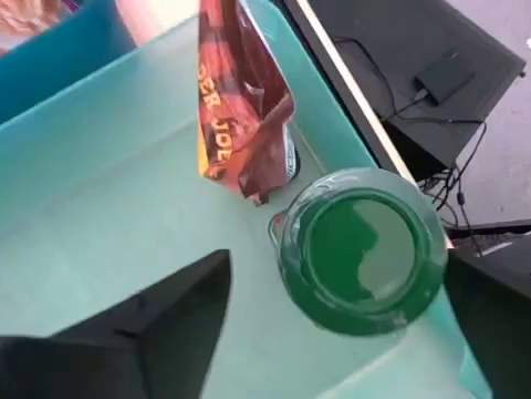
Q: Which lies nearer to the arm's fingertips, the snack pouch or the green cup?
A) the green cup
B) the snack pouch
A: A
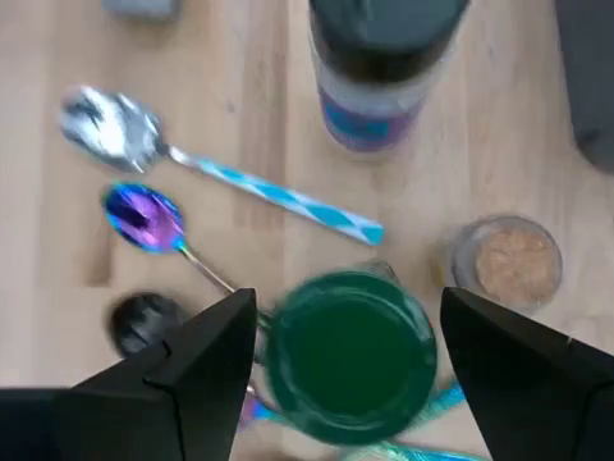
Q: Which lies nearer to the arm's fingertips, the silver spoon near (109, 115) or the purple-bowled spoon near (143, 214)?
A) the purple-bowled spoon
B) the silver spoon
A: A
